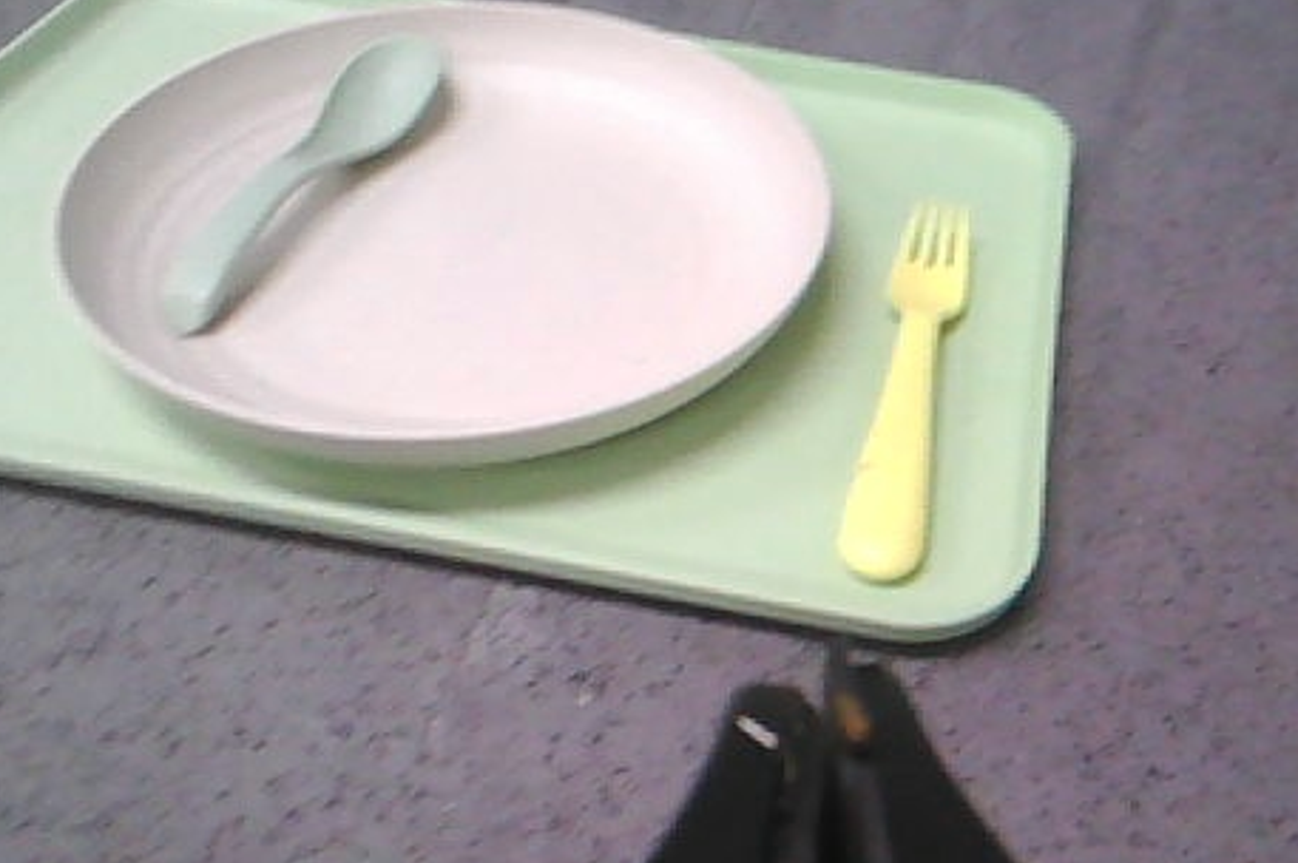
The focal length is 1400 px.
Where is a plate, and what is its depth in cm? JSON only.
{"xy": [603, 222], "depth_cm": 45.8}
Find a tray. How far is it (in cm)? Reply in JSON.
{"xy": [708, 506], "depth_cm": 36.8}
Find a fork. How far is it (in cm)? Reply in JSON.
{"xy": [930, 279], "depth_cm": 44.3}
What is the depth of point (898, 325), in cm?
42.7
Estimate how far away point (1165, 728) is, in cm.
32.8
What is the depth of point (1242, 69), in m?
0.576
